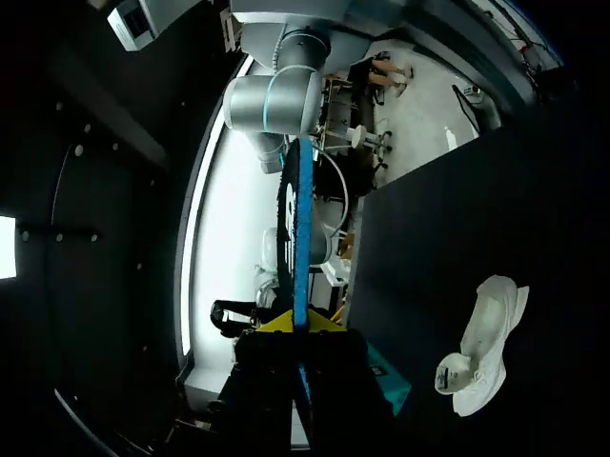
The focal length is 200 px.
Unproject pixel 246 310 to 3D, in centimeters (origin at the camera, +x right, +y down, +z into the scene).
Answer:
(-69.2, 94.1, 225.0)

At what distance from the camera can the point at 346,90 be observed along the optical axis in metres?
3.182

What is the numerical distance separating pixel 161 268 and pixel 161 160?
162.7 centimetres

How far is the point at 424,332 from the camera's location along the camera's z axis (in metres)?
0.420

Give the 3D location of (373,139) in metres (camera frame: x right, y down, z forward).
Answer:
(0.940, -1.269, 2.400)

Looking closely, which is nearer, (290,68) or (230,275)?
(290,68)

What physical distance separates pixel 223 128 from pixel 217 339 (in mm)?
3829

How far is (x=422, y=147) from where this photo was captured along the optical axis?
5.056ft

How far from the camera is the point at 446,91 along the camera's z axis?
1.097 m

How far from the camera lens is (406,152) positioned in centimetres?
183.0

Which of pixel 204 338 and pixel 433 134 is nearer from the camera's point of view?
pixel 433 134

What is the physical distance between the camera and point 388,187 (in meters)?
0.765

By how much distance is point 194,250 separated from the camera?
3.002m

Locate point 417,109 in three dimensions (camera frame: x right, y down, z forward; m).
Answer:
(1.207, -1.313, 1.574)

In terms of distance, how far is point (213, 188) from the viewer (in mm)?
3094

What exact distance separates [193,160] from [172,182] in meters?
0.489

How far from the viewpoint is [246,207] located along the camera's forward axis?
3.124m

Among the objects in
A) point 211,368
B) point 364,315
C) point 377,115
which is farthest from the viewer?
point 211,368

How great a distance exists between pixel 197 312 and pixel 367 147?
155.31 inches

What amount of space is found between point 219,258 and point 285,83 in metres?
3.124

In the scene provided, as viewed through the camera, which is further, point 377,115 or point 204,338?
point 204,338

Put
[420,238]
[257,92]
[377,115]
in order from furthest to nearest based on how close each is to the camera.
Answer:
[377,115] → [420,238] → [257,92]

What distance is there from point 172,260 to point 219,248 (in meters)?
0.821
